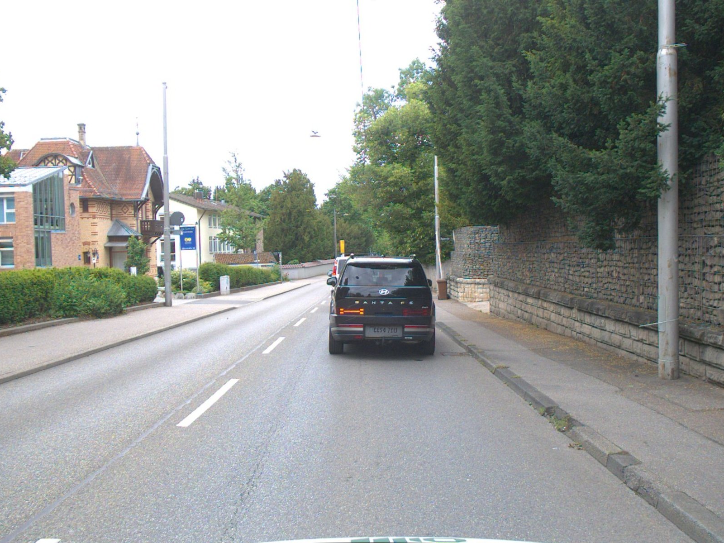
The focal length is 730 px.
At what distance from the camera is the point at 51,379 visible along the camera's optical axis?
11.1 meters

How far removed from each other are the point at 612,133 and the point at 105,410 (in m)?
7.61

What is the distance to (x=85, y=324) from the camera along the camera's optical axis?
2036 cm

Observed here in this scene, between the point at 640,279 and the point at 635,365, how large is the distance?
60.7 inches

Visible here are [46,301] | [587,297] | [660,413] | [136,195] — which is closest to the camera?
[660,413]

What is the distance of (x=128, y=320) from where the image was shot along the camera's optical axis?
74.6ft

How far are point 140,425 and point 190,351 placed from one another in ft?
22.0

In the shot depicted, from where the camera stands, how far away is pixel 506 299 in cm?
2052

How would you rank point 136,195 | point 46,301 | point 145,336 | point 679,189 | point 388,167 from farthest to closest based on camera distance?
point 136,195 > point 388,167 > point 46,301 > point 145,336 > point 679,189

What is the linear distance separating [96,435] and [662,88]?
290 inches

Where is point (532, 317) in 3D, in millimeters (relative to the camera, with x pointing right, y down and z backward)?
(4067, 1040, -17394)

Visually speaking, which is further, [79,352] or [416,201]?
[416,201]

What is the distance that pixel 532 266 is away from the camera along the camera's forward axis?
17.9 metres

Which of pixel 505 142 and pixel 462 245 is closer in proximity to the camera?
pixel 505 142

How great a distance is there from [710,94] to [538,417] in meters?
5.21

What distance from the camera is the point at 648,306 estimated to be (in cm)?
1068

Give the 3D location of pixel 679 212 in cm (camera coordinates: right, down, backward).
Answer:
(382, -68, -873)

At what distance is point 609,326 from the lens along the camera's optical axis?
12.0 m

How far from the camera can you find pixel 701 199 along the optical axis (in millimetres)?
9471

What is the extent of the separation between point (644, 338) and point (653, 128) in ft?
10.5

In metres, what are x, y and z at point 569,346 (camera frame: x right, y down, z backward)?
(3.62, 1.25, -12.72)

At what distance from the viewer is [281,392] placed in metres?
8.99

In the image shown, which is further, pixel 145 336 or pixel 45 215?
pixel 45 215
